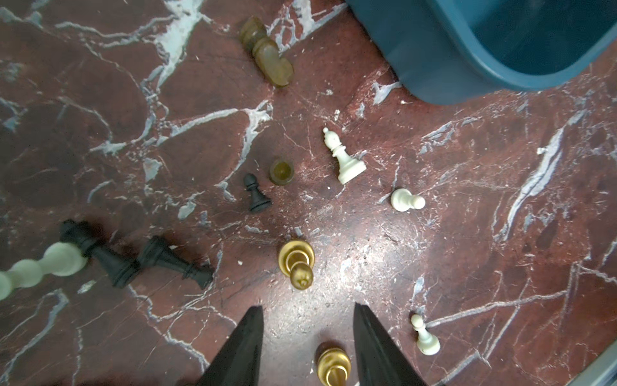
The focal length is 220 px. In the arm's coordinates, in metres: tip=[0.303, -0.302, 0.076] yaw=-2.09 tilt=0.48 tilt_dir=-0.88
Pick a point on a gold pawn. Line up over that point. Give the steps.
Gold pawn: at (296, 255)
Spot straight below the gripper: (299, 284)
Offset right in the image: about 0.001 m
Offset up in the image: about 0.010 m
Image right, in the arm's axes = (cos(yaw), sin(yaw)) = (cos(-2.09), sin(-2.09)) = (-0.496, -0.868)
Image up, in the arm's axes = (-sin(yaw), cos(yaw)) = (0.868, -0.496)
Move = offset right * image right + offset up * image up = 0.001 * (-0.496, -0.868) + 0.010 * (0.868, -0.496) = (0.008, -0.006) m
Target = tip + move = (0.303, -0.302) + (0.008, -0.006) = (0.311, -0.308) m
Length of the move = sqrt(0.008^2 + (-0.006)^2) = 0.010 m
Lined up already (within 0.02 m)? 0.010 < 0.02, so yes
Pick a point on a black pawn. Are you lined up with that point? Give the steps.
Black pawn: at (260, 201)
Spot straight below the gripper: (299, 284)
Offset right in the image: about -0.021 m
Offset up in the image: about 0.043 m
Image right, in the arm's axes = (cos(yaw), sin(yaw)) = (cos(-2.09), sin(-2.09)) = (-0.496, -0.868)
Image up, in the arm's axes = (-sin(yaw), cos(yaw)) = (0.868, -0.496)
Move = offset right * image right + offset up * image up = -0.021 * (-0.496, -0.868) + 0.043 * (0.868, -0.496) = (0.048, -0.003) m
Target = tip + move = (0.303, -0.302) + (0.048, -0.003) = (0.351, -0.305) m
Length of the move = sqrt(0.048^2 + (-0.003)^2) = 0.048 m
Lined up (within 0.02 m)? 0.048 >= 0.02, so no
